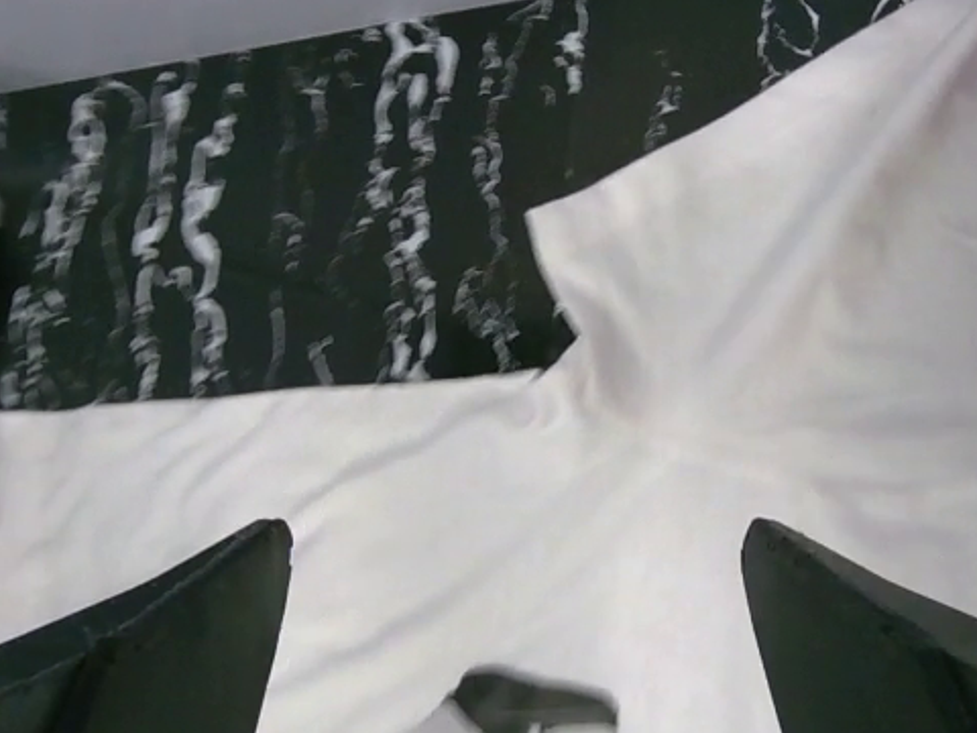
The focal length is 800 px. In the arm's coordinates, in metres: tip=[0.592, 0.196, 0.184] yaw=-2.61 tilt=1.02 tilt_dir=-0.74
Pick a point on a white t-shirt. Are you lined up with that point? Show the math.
White t-shirt: pixel (861, 334)
Where the gripper would land if it went straight down: (717, 520)
Error right in the picture: about 0.054 m
Error up in the picture: about 0.067 m
Picture right, in the arm's axes = (cos(yaw), sin(yaw)) = (cos(-2.61), sin(-2.61)) = (-0.862, -0.507)
Picture up, in the arm's axes = (-sin(yaw), cos(yaw)) = (0.507, -0.862)
Move = error right * picture right + error up * picture up = 0.054 * (-0.862, -0.507) + 0.067 * (0.507, -0.862) = (-0.013, -0.085) m
Target = tip + move = (0.592, 0.196) + (-0.013, -0.085) = (0.579, 0.111) m
Length of the move = sqrt((-0.013)^2 + (-0.085)^2) = 0.086 m
Lined up (within 0.02 m)? 0.086 >= 0.02, so no
